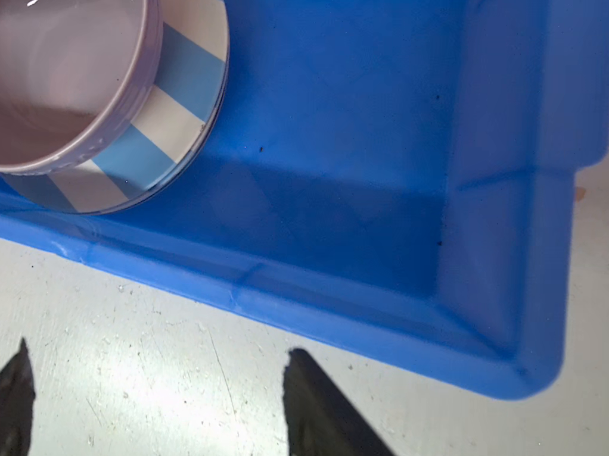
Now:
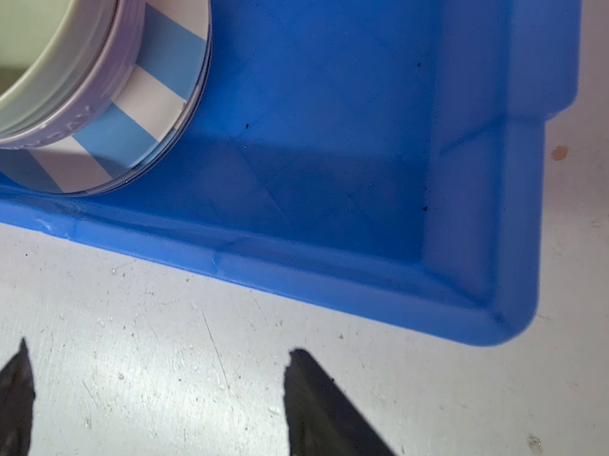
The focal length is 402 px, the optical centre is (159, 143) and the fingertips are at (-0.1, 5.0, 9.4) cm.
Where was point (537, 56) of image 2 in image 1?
[569, 108]
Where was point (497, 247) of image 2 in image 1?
[523, 300]
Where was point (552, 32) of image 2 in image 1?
[585, 85]
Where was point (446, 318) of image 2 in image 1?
[465, 368]
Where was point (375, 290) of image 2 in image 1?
[396, 335]
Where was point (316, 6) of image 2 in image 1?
[334, 31]
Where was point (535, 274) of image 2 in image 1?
[562, 330]
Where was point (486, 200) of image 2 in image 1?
[510, 249]
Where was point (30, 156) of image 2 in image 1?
[48, 180]
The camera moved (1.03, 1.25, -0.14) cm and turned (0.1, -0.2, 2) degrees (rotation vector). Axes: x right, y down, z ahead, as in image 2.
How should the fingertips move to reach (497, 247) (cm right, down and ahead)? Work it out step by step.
Match in image 1: (523, 300)
Lens distortion: small
With the camera's turn undone = (523, 300) rotated by (-0.1, 0.2, -2) degrees = (531, 288)
Parallax in y = 288 - 247 = 41 px
Pixels from centre = 288 - 143 = 145 px
Depth = (focal length * move down - pixels from centre * move ahead) / parallax = (402 * 1.25 - 145 * (-0.14)) / 41 = (502.5 - (-20.3)) / 41 = 522.8 / 41 = 12.8 cm
Right of the camera ≈ 10.9 cm
Down from the camera ≈ 3.1 cm
From the fingertips = (right, down, depth) - fingertips = (10.9, 3.1, 12.8) - (-0.1, 5.0, 9.4) = (11.0, -1.9, 3.4) cm
Would closing now pinch that exact spot? no
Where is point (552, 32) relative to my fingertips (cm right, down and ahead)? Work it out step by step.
Match in image 1: (585, 85)
Lens distortion: small, but non-square pixels can throw off triangulation
Depth by eye ≈ 14.0 cm
Right of the camera ≈ 13.8 cm
Down from the camera ≈ -3.6 cm
From the fingertips = (right, down, depth) - fingertips = (13.8, -3.6, 14.0) - (-0.1, 5.0, 9.4) = (13.9, -8.6, 4.6) cm
Would closing now pinch that exact spot? no
